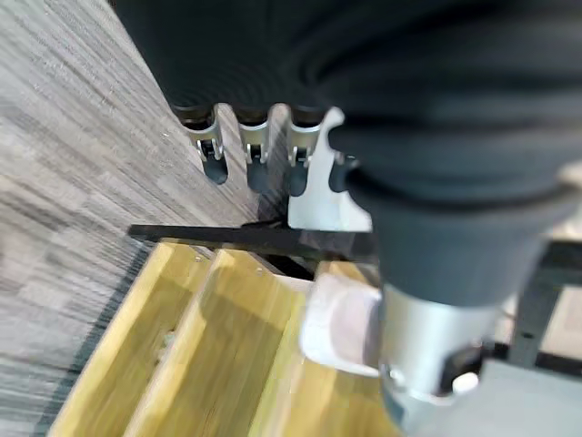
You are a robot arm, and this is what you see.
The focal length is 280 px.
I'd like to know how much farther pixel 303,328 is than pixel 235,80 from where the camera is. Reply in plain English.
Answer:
Depth difference is 15.0 centimetres.
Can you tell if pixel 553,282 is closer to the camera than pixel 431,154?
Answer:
no
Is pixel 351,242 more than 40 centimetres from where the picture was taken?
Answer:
no
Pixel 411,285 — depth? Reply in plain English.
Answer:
Looks like 6.6 centimetres.
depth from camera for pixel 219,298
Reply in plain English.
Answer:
Close to 37.7 centimetres.
